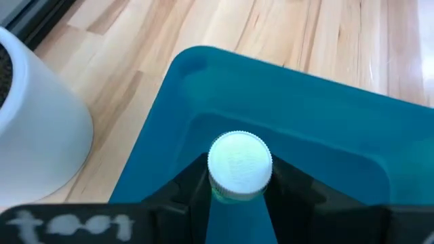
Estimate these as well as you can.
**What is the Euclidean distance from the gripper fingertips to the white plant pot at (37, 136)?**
Roughly 11.1cm

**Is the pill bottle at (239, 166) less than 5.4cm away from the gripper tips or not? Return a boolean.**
True

